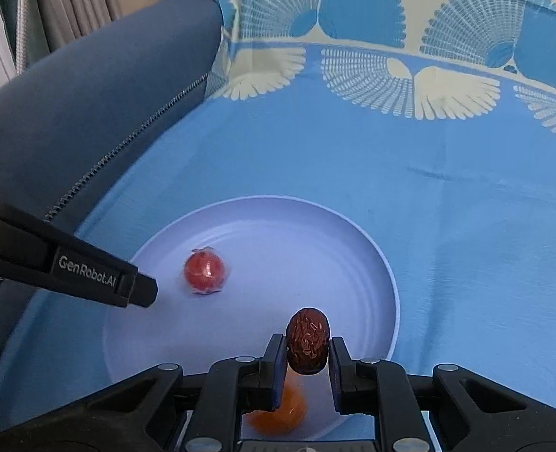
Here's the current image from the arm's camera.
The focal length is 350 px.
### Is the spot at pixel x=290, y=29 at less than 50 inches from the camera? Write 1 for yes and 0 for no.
1

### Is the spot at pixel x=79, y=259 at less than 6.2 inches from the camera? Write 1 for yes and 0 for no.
1

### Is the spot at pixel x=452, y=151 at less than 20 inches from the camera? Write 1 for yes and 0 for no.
1

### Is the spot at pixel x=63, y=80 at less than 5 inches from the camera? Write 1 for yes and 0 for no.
0

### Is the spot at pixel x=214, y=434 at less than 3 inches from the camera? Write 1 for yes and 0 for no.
1

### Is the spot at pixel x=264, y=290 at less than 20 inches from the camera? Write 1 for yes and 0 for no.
1

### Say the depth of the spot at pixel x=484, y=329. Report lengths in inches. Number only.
7.9

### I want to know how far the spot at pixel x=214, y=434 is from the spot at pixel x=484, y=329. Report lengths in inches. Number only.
8.3

